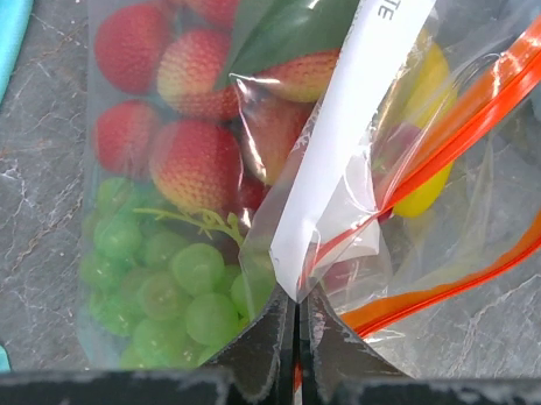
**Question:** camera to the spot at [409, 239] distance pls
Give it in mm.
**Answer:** 247

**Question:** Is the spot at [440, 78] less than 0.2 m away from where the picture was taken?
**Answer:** Yes.

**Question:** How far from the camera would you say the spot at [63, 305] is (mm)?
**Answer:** 222

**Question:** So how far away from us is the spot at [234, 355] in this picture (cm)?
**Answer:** 8.6

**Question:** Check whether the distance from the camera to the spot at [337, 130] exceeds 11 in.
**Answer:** No.

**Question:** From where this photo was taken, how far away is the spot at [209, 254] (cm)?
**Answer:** 17.2

